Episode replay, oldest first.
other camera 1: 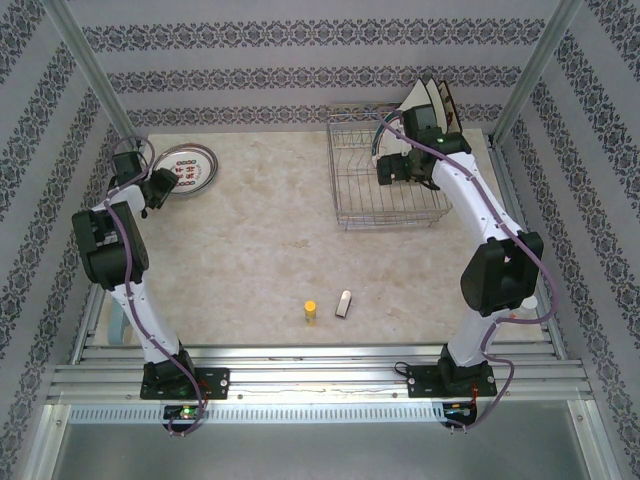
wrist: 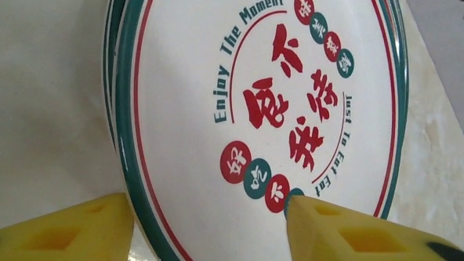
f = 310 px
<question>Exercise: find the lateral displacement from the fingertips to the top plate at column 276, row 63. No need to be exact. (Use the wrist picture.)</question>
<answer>right: 3cm</answer>
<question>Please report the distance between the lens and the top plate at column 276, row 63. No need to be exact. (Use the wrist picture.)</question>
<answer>14cm</answer>
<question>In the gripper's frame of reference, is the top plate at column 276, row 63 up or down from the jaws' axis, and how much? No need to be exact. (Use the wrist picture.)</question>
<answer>up: 2cm</answer>
